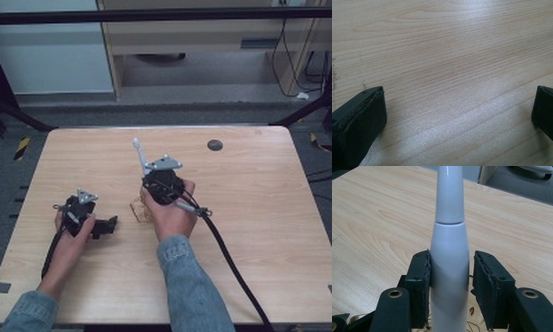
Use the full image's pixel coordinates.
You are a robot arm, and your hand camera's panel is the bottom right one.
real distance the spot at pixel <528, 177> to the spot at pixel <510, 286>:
182.1 cm.
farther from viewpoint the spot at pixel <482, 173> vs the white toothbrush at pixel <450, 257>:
The spot at pixel <482, 173>.
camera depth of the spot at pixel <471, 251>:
26.6 cm.
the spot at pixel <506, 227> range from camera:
30.3 cm.
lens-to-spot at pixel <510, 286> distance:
7.2 cm.
